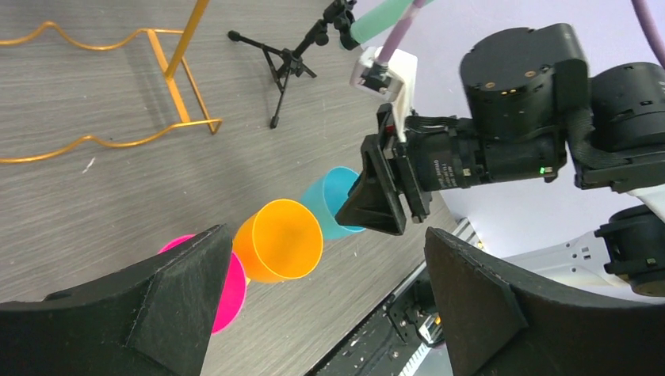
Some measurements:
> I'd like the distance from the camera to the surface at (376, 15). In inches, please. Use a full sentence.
From the viewpoint of this photo, the surface at (376, 15) is 18.3 in away.
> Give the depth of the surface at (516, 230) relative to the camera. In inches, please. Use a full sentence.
The picture puts the surface at (516, 230) at a depth of 32.3 in.
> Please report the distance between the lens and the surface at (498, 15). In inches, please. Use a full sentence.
Looking through the camera, the surface at (498, 15) is about 27.6 in away.
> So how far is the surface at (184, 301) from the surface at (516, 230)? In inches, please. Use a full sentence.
The distance from the surface at (184, 301) to the surface at (516, 230) is 34.3 in.
